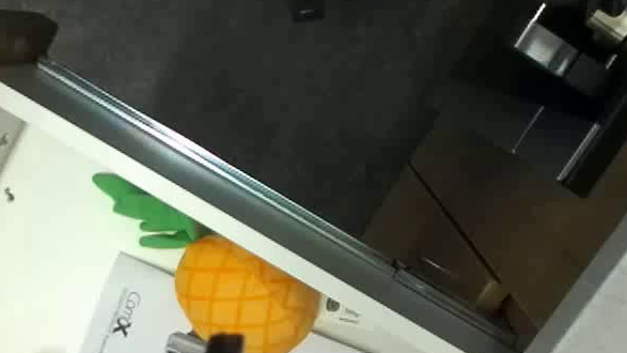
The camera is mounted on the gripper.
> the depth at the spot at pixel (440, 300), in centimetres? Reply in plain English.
Relative to the camera, the spot at pixel (440, 300) sits at a depth of 57.4 centimetres.
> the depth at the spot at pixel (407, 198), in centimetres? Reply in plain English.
Relative to the camera, the spot at pixel (407, 198) sits at a depth of 110.7 centimetres.
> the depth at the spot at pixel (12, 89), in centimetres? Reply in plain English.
Relative to the camera, the spot at pixel (12, 89) sits at a depth of 46.6 centimetres.
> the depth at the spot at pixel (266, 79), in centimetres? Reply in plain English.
Relative to the camera, the spot at pixel (266, 79) sits at a depth of 130.1 centimetres.
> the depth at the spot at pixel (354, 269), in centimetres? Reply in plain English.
Relative to the camera, the spot at pixel (354, 269) sits at a depth of 52.6 centimetres.
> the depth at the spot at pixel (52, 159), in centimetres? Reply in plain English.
Relative to the camera, the spot at pixel (52, 159) sits at a depth of 56.3 centimetres.
